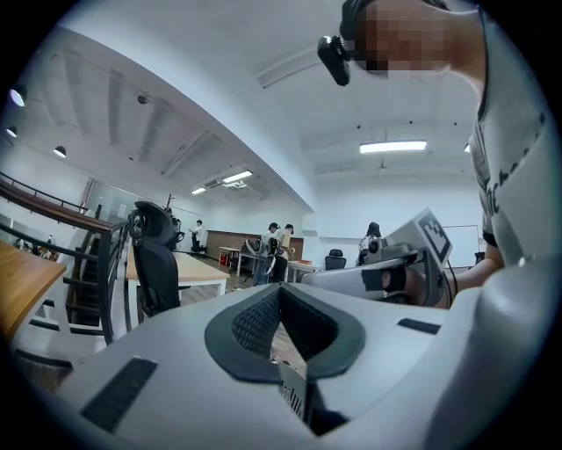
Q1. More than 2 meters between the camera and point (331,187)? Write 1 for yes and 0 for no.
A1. 1

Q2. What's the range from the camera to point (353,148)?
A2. 238.6 centimeters

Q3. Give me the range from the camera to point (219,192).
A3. 503.1 centimeters

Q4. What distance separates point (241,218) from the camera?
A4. 463.3 centimeters

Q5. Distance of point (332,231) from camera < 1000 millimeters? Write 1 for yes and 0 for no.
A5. 0

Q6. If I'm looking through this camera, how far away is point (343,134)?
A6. 222.9 centimeters

